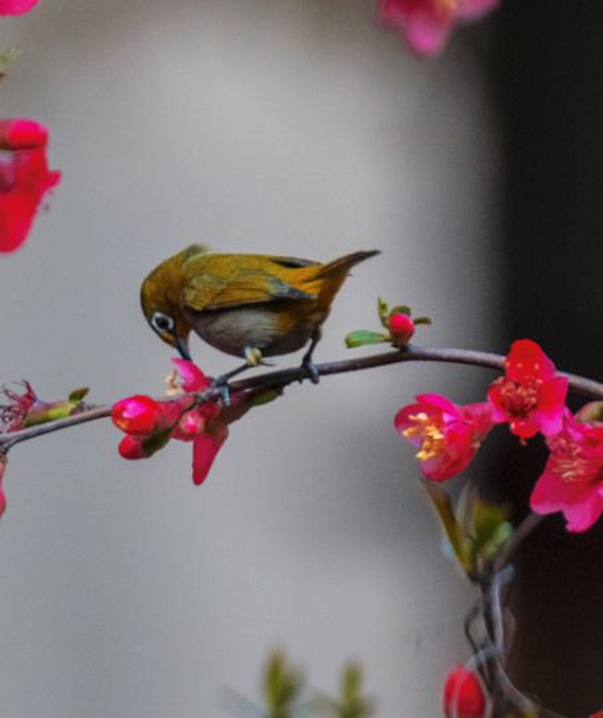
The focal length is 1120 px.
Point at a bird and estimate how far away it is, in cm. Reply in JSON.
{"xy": [245, 303], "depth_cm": 39.4}
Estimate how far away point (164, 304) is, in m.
0.43
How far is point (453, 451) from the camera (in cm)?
32.2
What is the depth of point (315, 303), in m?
0.39
